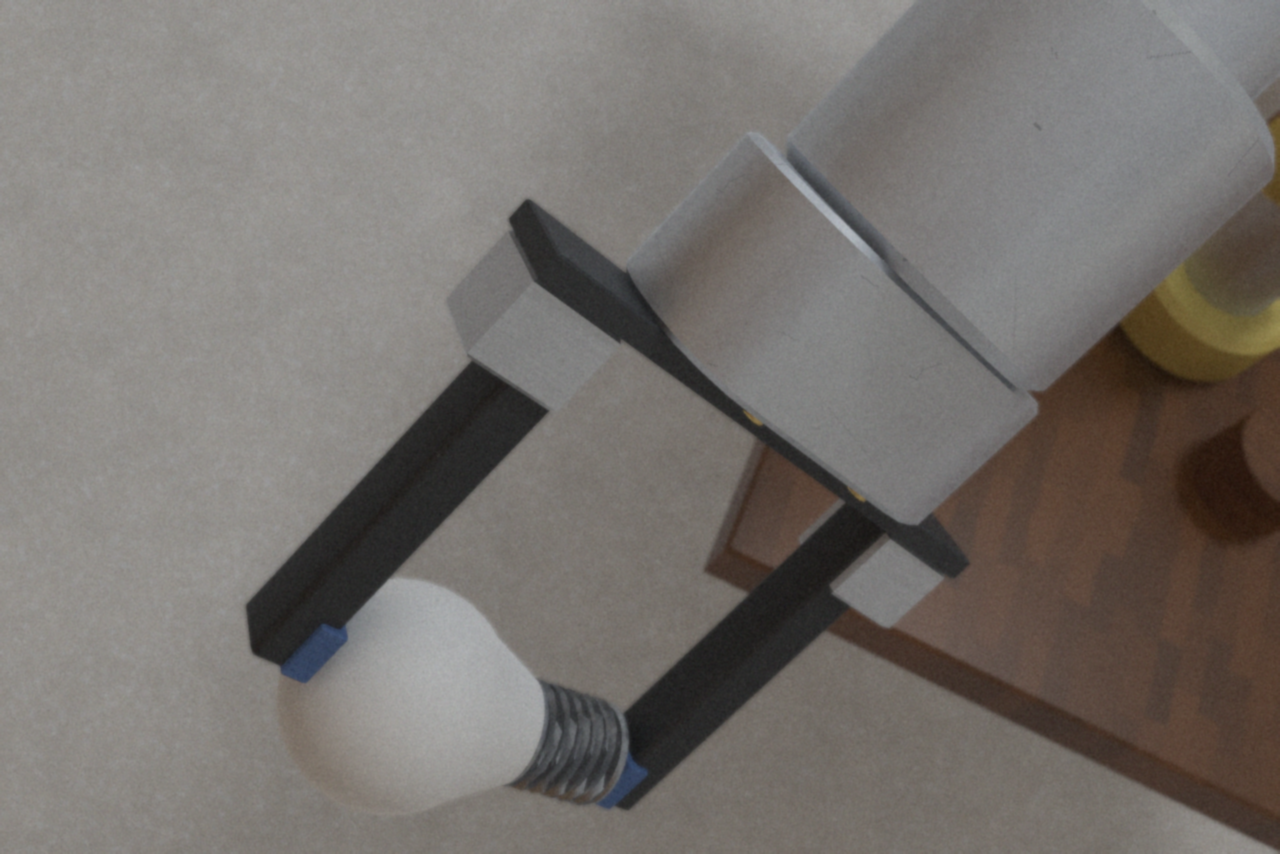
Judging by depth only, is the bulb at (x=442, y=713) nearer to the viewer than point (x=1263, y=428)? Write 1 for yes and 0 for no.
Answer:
1
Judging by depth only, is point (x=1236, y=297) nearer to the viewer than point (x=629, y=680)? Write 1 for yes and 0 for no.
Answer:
1
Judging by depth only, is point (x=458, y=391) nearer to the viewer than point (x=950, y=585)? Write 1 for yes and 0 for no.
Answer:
1
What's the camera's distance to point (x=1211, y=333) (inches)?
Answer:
22.5 inches.
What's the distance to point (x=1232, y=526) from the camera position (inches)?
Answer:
22.6 inches.
